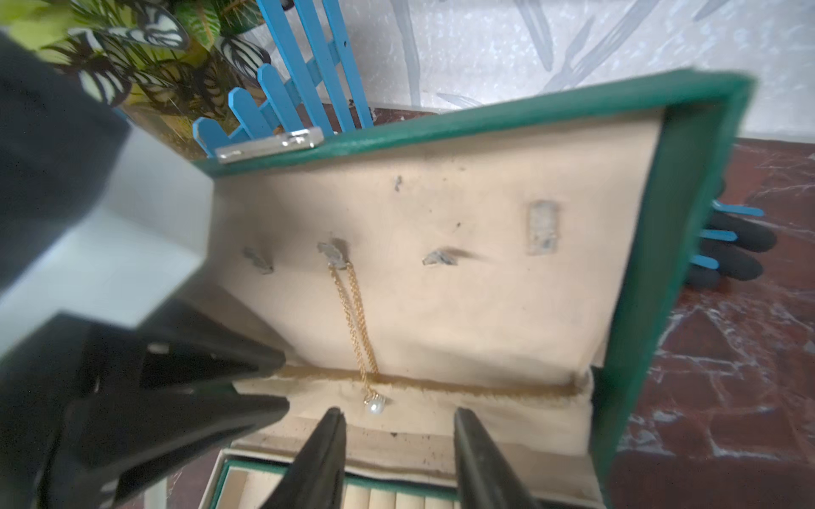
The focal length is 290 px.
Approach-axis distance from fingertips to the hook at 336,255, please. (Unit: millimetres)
45 millimetres

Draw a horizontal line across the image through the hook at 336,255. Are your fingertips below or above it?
Below

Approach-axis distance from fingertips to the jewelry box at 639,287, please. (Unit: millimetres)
23 millimetres

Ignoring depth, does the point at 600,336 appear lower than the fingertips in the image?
No

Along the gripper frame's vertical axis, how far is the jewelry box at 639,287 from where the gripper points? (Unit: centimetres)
Up: 3.4 centimetres

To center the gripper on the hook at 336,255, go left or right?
Left

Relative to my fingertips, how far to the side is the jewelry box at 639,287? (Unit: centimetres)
Right: 8.4 centimetres

